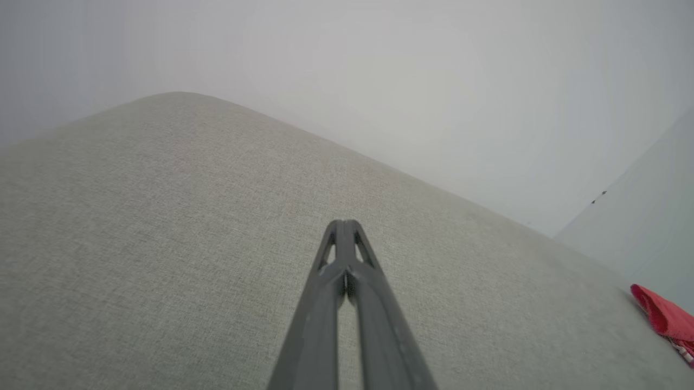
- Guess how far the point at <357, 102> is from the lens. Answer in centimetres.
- Roughly 60.5 cm
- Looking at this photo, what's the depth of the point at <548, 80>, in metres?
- Roughly 0.559 m
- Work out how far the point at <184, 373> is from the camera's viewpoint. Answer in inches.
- Roughly 6.1 in
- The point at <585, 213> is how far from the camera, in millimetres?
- Roughly 749 mm
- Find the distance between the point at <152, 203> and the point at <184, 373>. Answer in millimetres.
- Roughly 142 mm
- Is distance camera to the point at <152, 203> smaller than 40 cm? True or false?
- True
